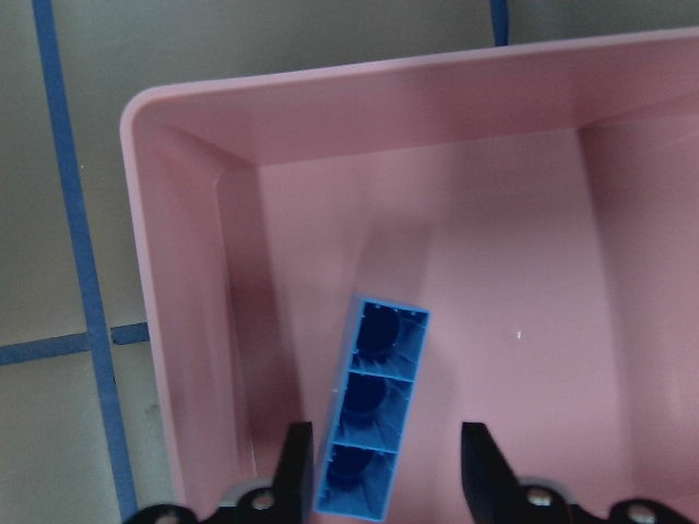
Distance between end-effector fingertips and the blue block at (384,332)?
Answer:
About 12 centimetres
